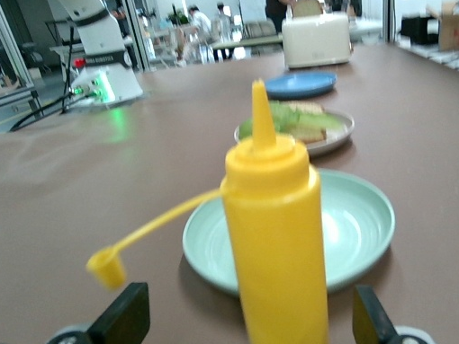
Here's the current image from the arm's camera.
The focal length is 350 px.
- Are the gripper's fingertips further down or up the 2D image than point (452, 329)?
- up
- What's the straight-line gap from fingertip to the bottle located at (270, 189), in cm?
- approx. 5.5 cm
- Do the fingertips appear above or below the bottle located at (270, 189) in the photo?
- below
